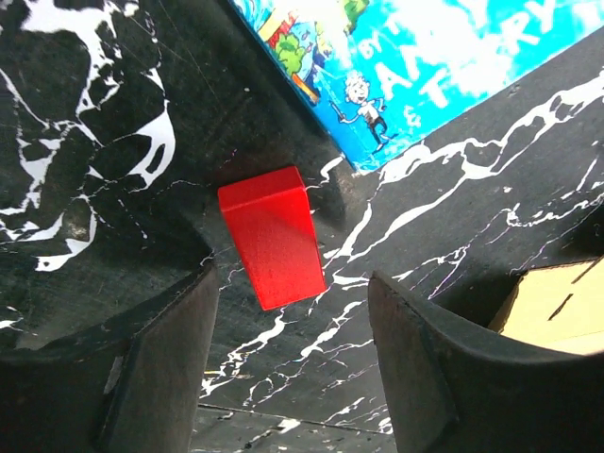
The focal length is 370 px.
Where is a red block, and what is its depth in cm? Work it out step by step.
Location: (275, 237)
Endpoints: (238, 250), (315, 227)
Size in pixels = √((315 - 238)² + (250 - 227)²) = 80 px
Actual size ≈ 2.8 cm
Depth = focal length · actual size / size in pixels = 370 · 2.8 / 80 = 12.9 cm
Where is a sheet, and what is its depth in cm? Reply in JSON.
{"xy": [557, 302], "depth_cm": 24.5}
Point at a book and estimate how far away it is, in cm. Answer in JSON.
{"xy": [425, 57], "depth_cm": 8.8}
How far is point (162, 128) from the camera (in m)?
0.11
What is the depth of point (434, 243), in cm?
17.6
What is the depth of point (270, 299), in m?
0.15
